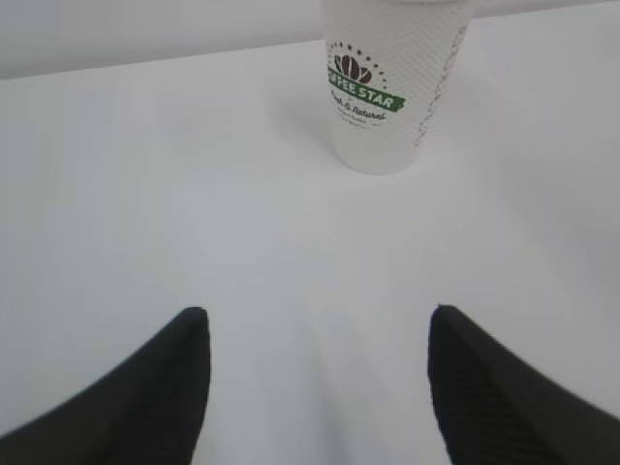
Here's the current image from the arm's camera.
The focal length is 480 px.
Which is farther away in this picture, the spot at (385, 181) or the spot at (35, 372)?

spot at (385, 181)

need distance the spot at (67, 262) to the spot at (35, 372)
I need it in millimeters.

64

is the spot at (136, 113) behind the spot at (11, 232) depth-wise
Return a boolean.

True

what depth is the spot at (162, 42) at
I need it in millimeters.

428

Tell me the distance from the viewpoint to the spot at (96, 292). I need it in millimeters.

243

Looking at this photo, what's the depth of the spot at (67, 262) in millimeters?

257

